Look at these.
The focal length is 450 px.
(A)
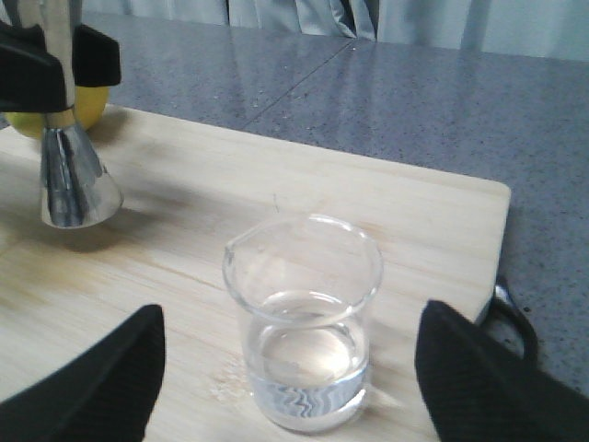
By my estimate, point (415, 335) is 18.3 cm from the camera.
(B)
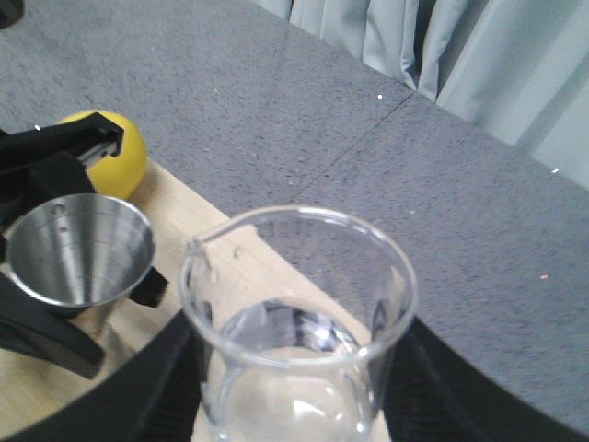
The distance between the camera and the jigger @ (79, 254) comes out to 16.8 cm.
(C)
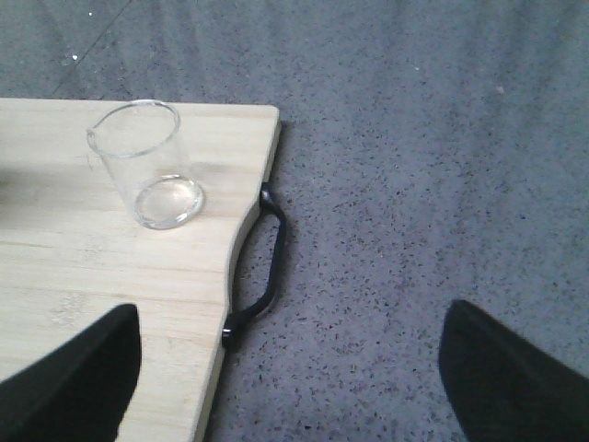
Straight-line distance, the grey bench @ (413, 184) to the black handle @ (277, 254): 10.9 cm.
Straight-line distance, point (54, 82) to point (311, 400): 37.7 cm.
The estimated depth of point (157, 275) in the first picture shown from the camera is 21.7 cm.
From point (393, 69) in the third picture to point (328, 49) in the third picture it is 7.2 cm.
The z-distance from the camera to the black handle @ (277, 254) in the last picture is 26.1 cm.
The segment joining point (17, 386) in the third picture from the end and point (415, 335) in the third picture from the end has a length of 15.4 cm.
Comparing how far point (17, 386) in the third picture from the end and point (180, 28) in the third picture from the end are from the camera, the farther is point (180, 28) in the third picture from the end.
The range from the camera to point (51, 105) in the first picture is 18.4 cm.
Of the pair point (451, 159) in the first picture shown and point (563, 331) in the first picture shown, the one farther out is point (451, 159) in the first picture shown.
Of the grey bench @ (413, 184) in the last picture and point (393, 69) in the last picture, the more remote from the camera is point (393, 69) in the last picture.
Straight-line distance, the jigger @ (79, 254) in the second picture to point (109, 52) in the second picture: 37.6 cm.
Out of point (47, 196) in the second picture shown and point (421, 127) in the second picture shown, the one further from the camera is point (421, 127) in the second picture shown.
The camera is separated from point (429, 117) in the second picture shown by 52.8 cm.
